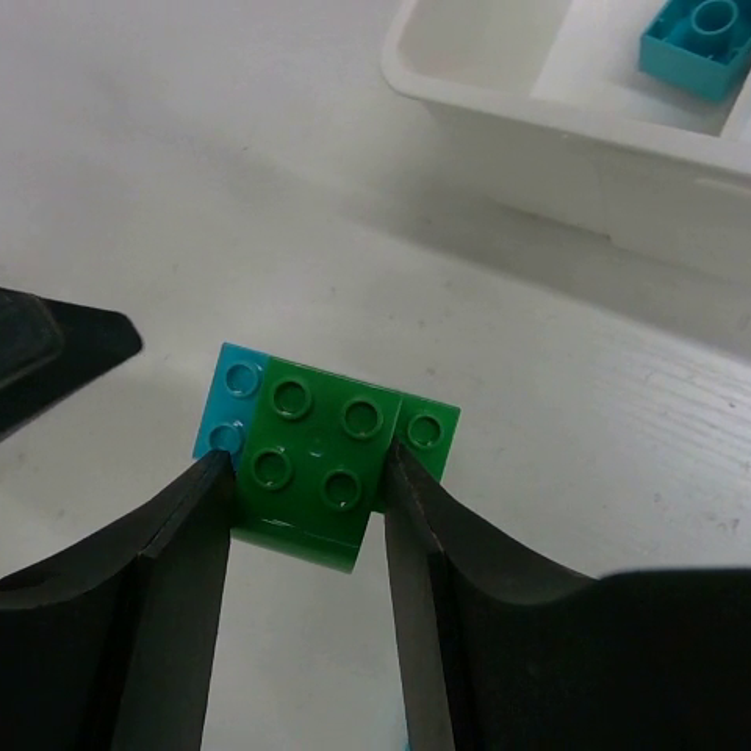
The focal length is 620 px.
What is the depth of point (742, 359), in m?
0.21
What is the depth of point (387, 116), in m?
0.28
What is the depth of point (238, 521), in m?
0.14
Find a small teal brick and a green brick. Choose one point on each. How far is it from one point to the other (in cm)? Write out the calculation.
Small teal brick: at (238, 379), depth ≈ 15.9 cm
Green brick: at (321, 431), depth ≈ 13.9 cm
Gap across the image ≈ 2.4 cm
Depth gap = 15.9 − 13.9 = 2.0 cm
Straight-line distance = √(gap across the image² + depth gap²) = √(2.4² + 2.0²) = 3.1 cm
